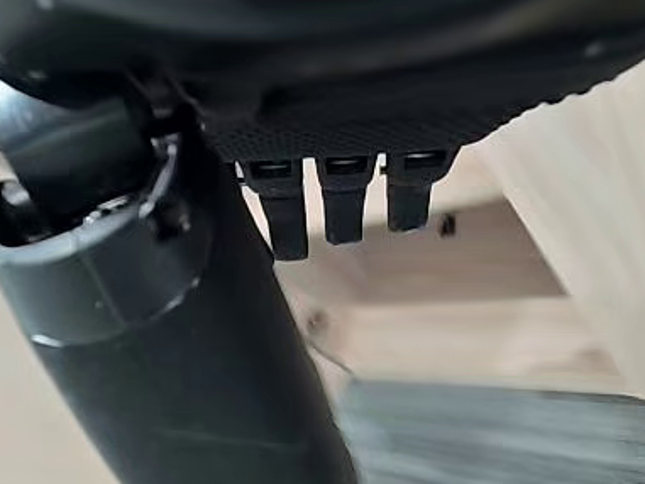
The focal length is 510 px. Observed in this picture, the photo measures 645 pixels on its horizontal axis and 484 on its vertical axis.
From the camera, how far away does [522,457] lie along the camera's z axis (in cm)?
67.1

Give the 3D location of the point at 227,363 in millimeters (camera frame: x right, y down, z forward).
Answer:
(-12, 16, 64)

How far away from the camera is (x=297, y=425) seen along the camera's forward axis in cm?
7.1

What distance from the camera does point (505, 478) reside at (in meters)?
0.670

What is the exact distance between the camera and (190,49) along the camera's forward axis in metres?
0.050

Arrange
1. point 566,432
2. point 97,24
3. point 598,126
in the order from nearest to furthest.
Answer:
point 97,24
point 598,126
point 566,432

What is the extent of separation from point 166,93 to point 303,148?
25 mm

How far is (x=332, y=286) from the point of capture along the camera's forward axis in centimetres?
79.6

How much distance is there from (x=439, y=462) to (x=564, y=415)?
18.5cm

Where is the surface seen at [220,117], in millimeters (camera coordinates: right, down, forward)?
(-12, -15, 61)

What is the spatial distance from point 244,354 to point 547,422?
2.357 ft

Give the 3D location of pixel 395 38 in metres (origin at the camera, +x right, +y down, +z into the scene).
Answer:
(0.007, -0.019, 0.050)

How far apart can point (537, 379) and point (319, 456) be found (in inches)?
25.94

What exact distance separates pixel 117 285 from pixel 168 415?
20mm

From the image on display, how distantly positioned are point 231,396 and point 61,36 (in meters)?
0.045

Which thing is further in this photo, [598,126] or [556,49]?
[598,126]

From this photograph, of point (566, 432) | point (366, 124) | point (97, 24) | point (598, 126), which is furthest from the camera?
point (566, 432)

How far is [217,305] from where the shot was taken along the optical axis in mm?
62

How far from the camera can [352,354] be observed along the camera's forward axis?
862mm

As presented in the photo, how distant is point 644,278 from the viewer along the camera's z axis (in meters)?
0.360

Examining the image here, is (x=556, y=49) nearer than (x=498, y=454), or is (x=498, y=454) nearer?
(x=556, y=49)

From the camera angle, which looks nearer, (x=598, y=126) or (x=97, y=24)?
(x=97, y=24)

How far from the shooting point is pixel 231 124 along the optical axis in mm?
63
